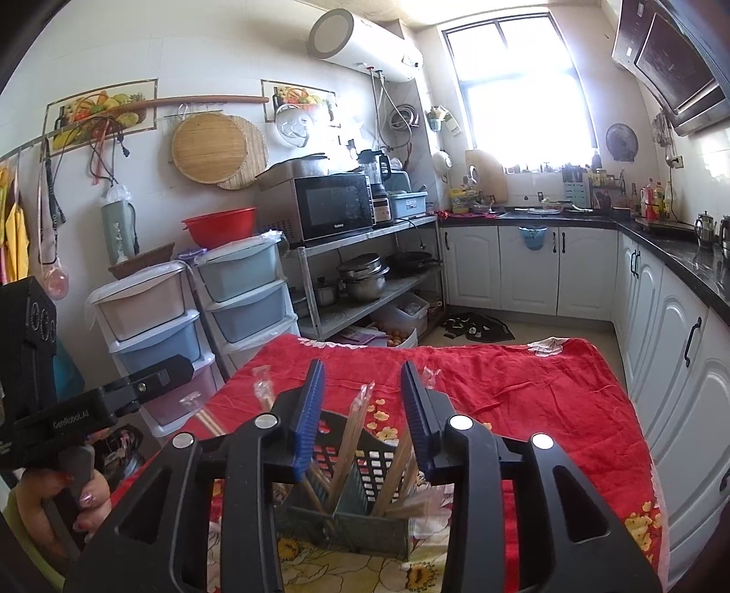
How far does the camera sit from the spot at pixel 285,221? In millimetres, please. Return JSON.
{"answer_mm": 1077}
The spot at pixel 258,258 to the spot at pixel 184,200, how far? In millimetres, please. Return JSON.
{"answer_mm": 488}
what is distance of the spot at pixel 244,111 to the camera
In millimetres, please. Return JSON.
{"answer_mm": 1086}
